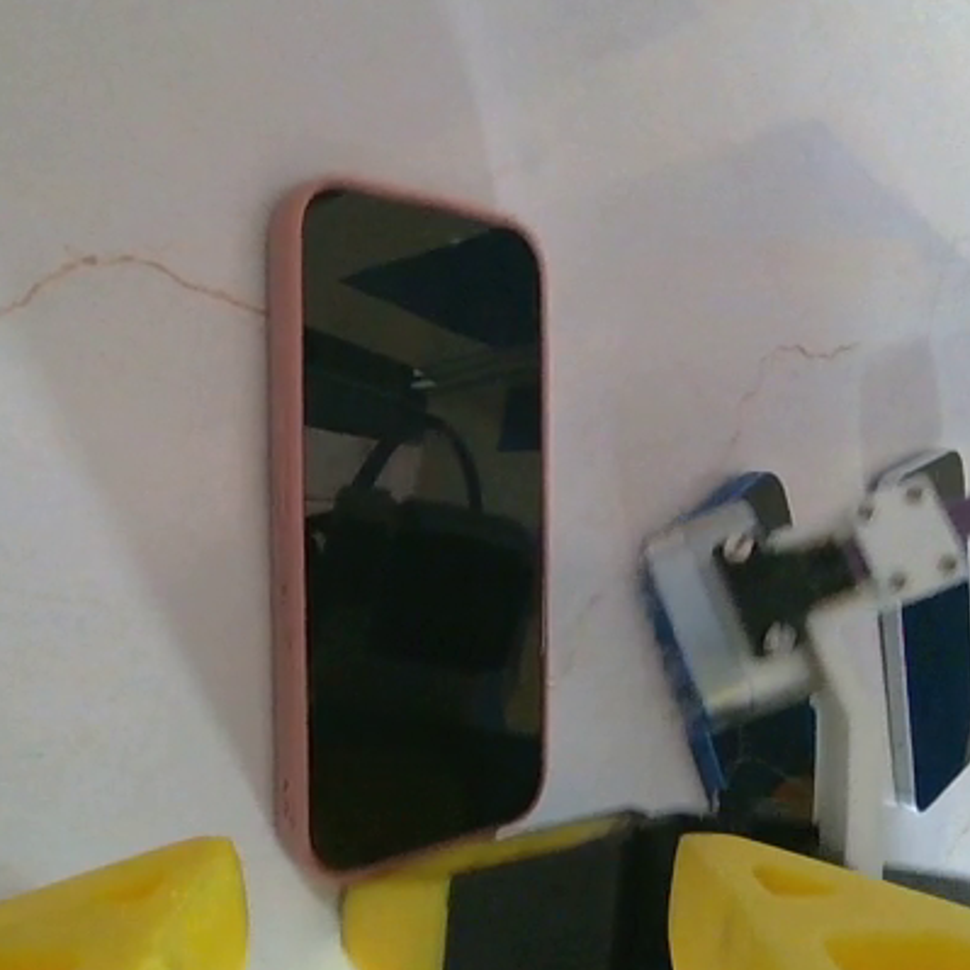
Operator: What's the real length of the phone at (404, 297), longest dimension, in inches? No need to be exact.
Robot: I'd put the phone at (404, 297) at 6 inches.
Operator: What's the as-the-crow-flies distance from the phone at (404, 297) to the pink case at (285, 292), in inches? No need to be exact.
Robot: Looks like 1 inch.
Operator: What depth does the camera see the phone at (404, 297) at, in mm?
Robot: Somewhere near 211 millimeters.
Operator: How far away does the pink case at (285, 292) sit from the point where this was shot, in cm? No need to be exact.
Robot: Around 19 centimeters.
